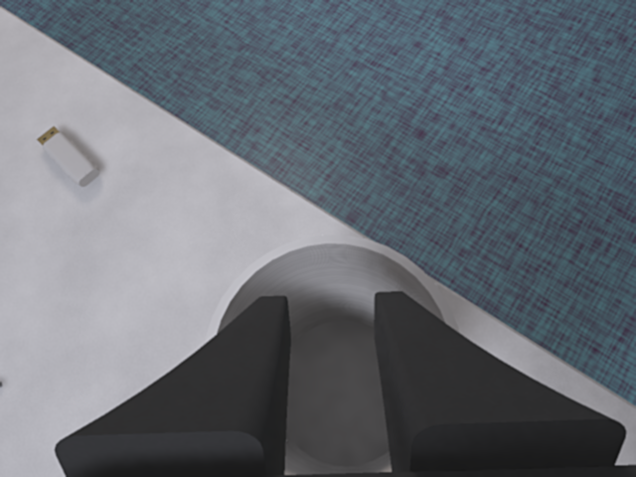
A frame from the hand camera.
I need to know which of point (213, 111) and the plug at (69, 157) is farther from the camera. point (213, 111)
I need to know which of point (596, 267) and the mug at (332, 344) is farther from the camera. point (596, 267)
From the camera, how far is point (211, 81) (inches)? roughly 44.0 inches
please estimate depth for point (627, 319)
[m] roughly 0.838 metres
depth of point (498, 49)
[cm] roughly 108.3 centimetres
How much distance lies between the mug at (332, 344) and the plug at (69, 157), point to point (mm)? roughly 204 millimetres
